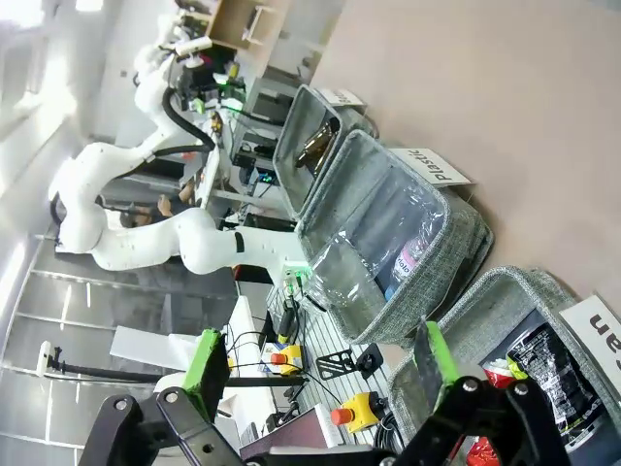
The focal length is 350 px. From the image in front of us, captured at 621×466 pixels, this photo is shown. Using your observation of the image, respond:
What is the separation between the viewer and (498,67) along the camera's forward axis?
0.395 m

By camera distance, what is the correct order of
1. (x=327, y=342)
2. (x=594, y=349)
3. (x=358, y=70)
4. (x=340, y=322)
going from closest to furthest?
1. (x=594, y=349)
2. (x=340, y=322)
3. (x=358, y=70)
4. (x=327, y=342)

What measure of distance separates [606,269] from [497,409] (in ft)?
0.958

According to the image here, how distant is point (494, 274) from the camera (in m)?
0.293

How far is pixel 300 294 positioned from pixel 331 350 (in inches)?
8.70

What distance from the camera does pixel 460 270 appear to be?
38.5cm

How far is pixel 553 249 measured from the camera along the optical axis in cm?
31.5

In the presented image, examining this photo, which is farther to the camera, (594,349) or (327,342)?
(327,342)

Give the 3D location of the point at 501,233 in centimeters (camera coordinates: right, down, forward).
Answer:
(22.8, -0.8, 38.2)

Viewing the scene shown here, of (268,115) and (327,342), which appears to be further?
(268,115)

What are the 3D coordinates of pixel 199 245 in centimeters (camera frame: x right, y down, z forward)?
(-29.1, 1.4, 89.0)

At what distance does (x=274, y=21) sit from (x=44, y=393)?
11.079 ft

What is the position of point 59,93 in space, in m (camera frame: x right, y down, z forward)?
(-2.662, -1.548, 2.836)

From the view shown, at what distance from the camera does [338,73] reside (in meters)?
0.808

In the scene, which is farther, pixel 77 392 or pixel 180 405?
pixel 77 392

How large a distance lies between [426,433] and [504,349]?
1.107ft

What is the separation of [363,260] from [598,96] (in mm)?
450

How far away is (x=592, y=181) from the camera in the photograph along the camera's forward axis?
27.8 centimetres

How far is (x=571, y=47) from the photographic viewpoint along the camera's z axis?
291mm

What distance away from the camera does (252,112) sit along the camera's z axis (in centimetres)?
222.3

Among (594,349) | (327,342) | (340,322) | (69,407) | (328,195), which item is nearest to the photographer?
(594,349)

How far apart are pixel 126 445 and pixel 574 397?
1.217 ft

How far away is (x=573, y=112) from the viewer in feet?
0.973
